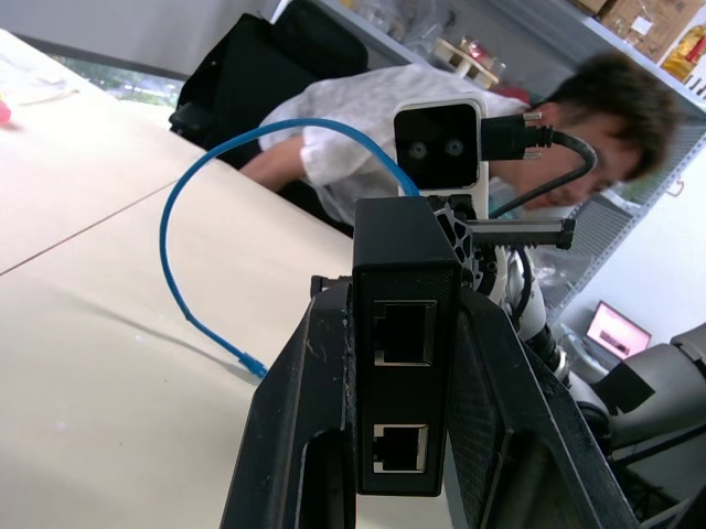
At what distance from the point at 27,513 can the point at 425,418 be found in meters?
0.188

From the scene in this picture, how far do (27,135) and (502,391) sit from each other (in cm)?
52.2

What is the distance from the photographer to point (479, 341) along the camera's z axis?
0.231 feet

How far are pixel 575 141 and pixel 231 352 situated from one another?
26.6 centimetres

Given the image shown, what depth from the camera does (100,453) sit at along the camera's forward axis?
21.5 cm

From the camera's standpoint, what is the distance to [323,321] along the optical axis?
76 mm

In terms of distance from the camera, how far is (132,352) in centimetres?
28.1

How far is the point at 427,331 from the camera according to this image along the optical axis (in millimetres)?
82

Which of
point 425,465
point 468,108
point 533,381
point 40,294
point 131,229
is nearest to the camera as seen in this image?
point 533,381

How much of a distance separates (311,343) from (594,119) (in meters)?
0.833

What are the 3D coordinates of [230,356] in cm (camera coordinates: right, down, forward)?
(-9.2, 6.7, 32.8)

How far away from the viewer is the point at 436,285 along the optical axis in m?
0.080

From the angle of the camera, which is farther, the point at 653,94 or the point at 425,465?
the point at 653,94

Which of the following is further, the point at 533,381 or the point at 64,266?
the point at 64,266

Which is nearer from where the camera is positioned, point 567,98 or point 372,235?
point 372,235

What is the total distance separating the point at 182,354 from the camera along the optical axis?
0.303 metres

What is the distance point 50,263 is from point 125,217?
0.367 ft

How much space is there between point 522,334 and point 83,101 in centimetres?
61.1

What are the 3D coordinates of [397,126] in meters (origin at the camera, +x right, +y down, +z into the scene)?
(0.022, -0.071, 0.218)

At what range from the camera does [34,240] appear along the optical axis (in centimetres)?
31.1

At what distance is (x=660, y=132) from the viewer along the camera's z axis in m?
0.723

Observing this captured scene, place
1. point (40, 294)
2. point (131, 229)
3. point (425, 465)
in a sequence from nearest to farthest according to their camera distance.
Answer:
1. point (425, 465)
2. point (40, 294)
3. point (131, 229)

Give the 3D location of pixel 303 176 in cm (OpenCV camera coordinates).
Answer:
(-9.1, -16.9, 81.7)
